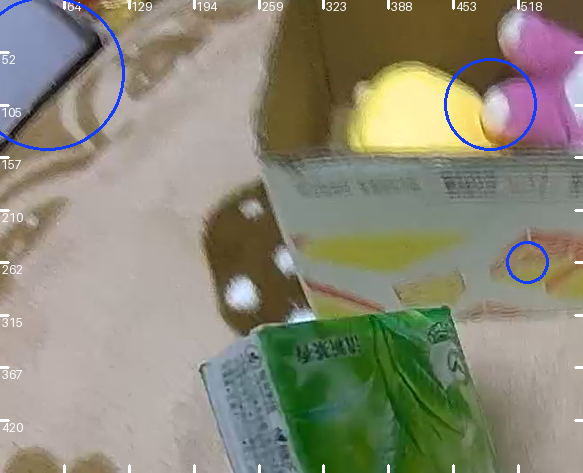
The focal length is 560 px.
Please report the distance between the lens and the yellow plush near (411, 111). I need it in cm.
23.7
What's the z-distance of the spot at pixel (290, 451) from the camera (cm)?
8.3
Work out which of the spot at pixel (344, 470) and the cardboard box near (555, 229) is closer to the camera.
spot at pixel (344, 470)
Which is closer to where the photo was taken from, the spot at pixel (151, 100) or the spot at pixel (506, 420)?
spot at pixel (506, 420)
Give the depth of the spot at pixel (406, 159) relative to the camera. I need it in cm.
15.2
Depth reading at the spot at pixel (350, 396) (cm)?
9.1
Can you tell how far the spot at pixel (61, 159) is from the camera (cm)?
39.9
